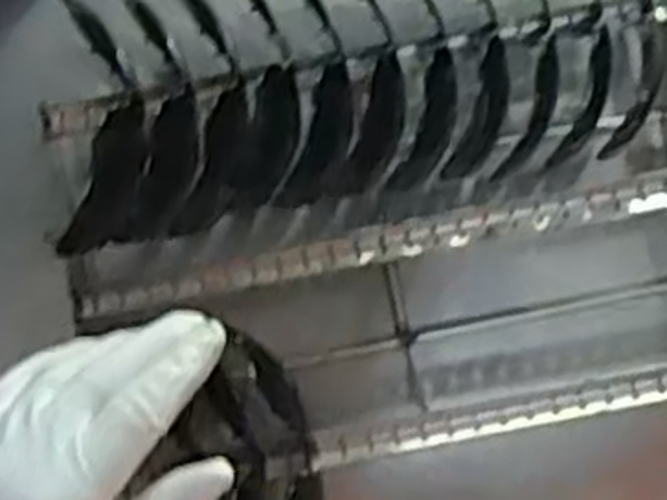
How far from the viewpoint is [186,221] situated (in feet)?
1.798

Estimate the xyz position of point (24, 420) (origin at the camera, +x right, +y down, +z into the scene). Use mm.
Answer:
(-113, 62, 442)

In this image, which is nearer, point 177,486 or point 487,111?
point 177,486

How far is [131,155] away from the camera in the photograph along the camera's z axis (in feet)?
1.757

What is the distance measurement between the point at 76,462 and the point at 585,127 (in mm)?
278

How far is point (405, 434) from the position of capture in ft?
1.823

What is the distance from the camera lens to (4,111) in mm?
639

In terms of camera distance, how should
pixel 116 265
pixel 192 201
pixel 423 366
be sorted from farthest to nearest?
pixel 116 265 → pixel 423 366 → pixel 192 201

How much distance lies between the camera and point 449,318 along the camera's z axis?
621 millimetres

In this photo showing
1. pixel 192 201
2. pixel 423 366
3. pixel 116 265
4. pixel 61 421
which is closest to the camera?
pixel 61 421

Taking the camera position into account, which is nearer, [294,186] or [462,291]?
[294,186]

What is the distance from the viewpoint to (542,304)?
633 millimetres

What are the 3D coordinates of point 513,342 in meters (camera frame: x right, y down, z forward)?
(0.091, 0.047, 0.624)

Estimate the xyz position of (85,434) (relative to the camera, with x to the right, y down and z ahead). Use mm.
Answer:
(-89, 66, 433)

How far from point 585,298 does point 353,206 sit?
14.7 cm

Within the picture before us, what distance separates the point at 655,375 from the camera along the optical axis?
1.871ft

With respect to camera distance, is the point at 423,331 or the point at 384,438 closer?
the point at 384,438

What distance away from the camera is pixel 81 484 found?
16.76 inches

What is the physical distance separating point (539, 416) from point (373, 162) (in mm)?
139

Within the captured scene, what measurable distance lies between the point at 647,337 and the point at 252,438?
21.9 cm

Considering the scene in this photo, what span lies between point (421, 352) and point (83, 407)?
222 mm

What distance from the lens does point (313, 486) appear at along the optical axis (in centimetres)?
54.1
